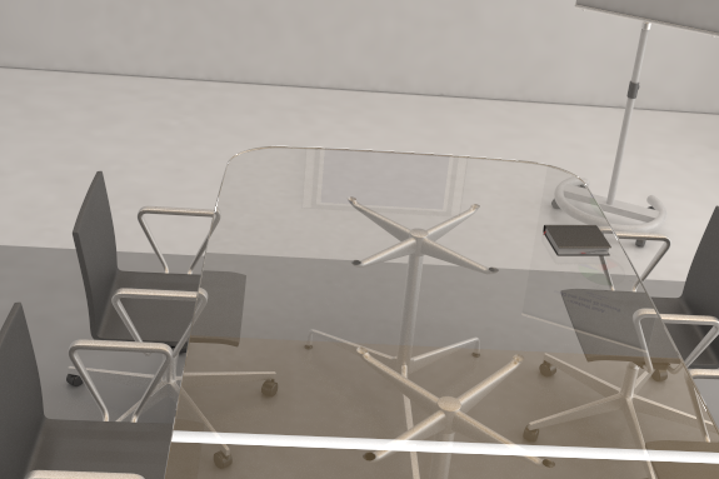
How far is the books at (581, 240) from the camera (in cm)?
365.3
